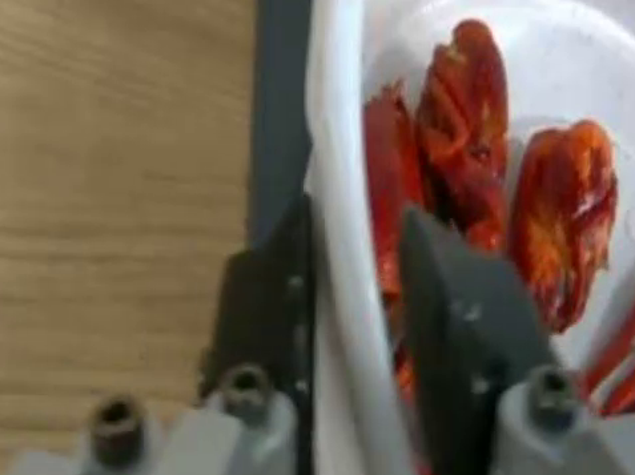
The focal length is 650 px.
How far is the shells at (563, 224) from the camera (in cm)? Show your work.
True size ≈ 2.8 cm
Edge pixels: (509, 213), (612, 234)
Apparent size = √((612 - 509)² + (234 - 213)²) = 105 px
Distance = focal length · true size / apparent size = 650 · 2.8 / 105 = 17.3 cm
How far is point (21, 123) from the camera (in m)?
0.164
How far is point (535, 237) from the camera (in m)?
0.179
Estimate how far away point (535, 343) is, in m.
0.095
